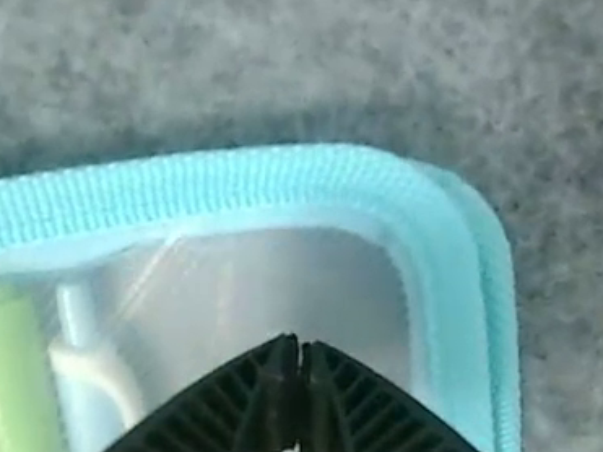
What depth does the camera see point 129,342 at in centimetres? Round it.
13 cm.
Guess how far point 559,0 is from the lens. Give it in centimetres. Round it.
10 cm.
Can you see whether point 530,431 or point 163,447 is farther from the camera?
Point 530,431.
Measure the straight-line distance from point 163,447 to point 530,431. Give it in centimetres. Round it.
6 cm.
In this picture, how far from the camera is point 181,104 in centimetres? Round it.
11 cm.
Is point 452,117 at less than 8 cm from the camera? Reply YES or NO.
NO.
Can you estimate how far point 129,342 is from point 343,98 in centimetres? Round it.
6 cm.
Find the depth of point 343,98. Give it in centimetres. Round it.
11 cm.
